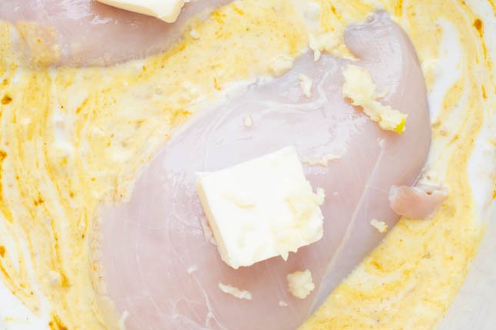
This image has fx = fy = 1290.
Give me the direct distance from the pat of butter near (262, 207) to the raw chicken breast near (332, 159).
1) 2 centimetres
2) 4 centimetres
2) 4 centimetres

Estimate the camera's range to the raw chicken breast near (332, 159).
1) 25 centimetres
2) 44 centimetres
2) 44 centimetres

Quick check: width of the pat of butter near (262, 207)?
1) 5 centimetres
2) 3 centimetres
2) 3 centimetres

distance camera the pat of butter near (262, 207)
1) 92 centimetres
2) 42 centimetres
2) 42 centimetres

